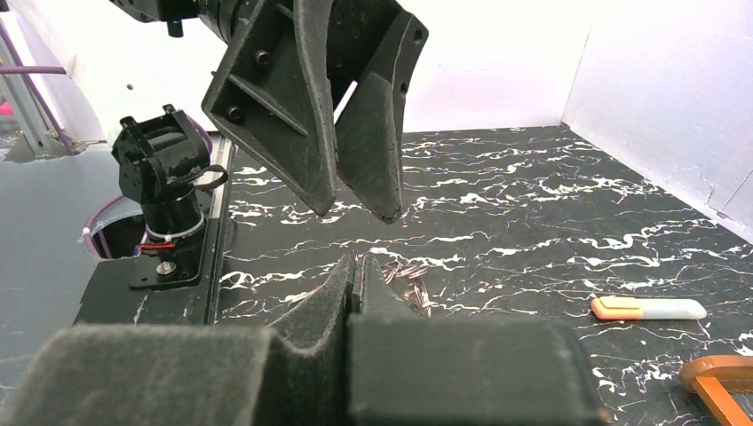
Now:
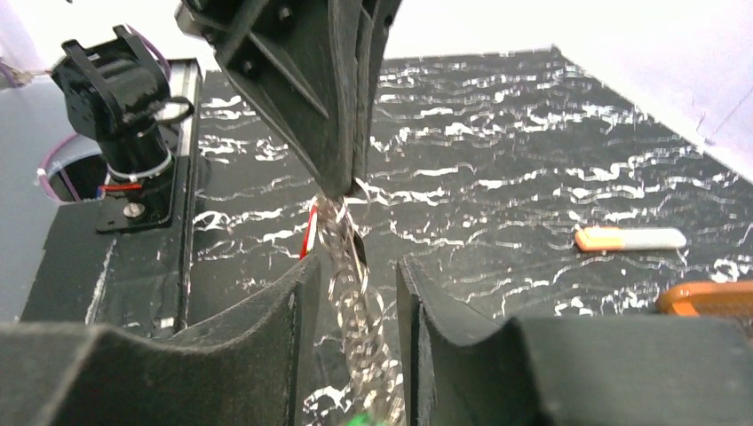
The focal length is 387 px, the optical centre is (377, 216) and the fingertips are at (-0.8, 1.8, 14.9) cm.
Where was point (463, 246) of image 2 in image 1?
[478, 310]
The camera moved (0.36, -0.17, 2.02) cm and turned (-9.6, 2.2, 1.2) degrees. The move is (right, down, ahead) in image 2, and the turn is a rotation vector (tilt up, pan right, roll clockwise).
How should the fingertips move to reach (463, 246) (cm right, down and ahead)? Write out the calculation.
Same point in image 1: (478, 310)
Lens distortion: small
With the camera's turn undone = (478, 310) rotated by (9.6, -2.2, -1.2) degrees = (461, 241)
Parallax in y = 241 - 246 = -5 px, too small to triangulate
Depth ≈ 39.8 cm
Right of the camera = (x - centre x) · depth / focal length = (463 - 377) · 39.8 / 387 = 8.8 cm
Down from the camera = (y - centre y) · depth / focal length = (246 - 216) · 39.8 / 387 = 3.1 cm
Offset = (right, down, depth) - fingertips = (8.8, 3.1, 39.8) - (-0.8, 1.8, 14.9) = (9.6, 1.3, 24.9) cm
Would closing now pinch that exact spot? no
